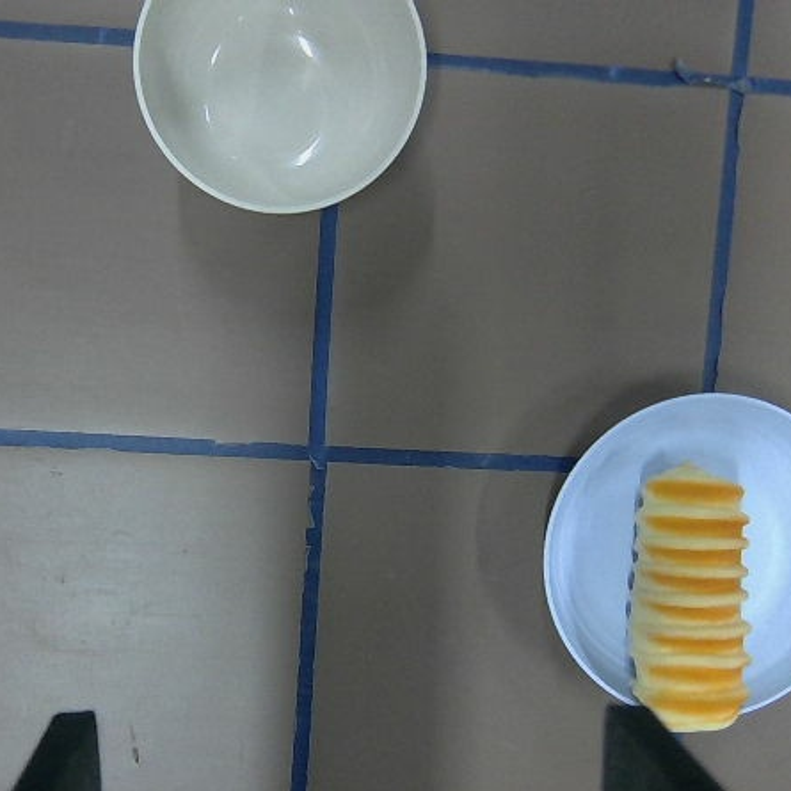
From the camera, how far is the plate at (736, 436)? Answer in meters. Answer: I'd say 0.510 m.
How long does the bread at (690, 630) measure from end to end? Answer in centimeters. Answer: around 15.3 cm
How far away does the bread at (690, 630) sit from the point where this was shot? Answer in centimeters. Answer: It's about 47.0 cm away.
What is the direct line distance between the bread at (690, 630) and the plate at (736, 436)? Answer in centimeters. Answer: Around 12.7 cm.
